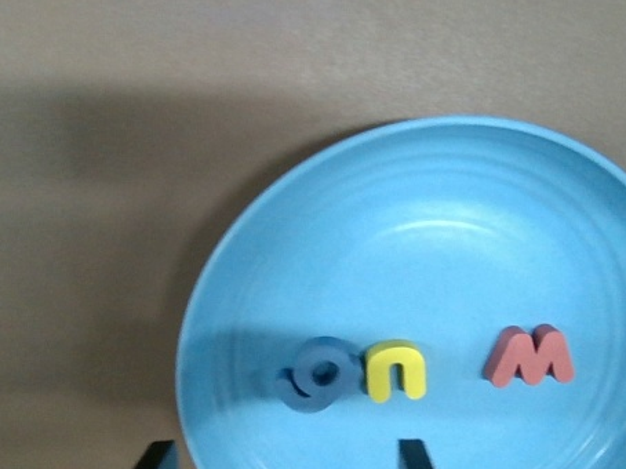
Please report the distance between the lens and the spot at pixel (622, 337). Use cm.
21.1

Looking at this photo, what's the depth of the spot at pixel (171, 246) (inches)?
8.1

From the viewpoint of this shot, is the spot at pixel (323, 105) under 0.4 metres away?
yep

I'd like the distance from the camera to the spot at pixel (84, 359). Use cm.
21.4

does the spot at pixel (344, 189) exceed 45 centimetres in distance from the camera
nope

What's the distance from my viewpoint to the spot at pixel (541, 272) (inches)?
8.2

